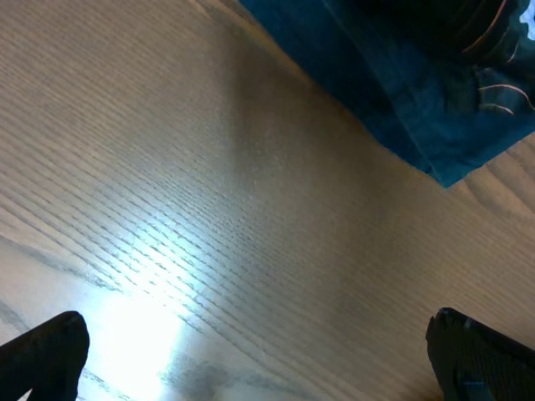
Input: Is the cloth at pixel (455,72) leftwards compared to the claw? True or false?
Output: False
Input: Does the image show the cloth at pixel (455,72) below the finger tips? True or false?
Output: False
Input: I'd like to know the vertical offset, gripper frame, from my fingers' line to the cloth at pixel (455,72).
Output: 4.9 centimeters up
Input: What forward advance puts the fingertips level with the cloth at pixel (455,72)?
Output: Approximately 13.7 centimeters
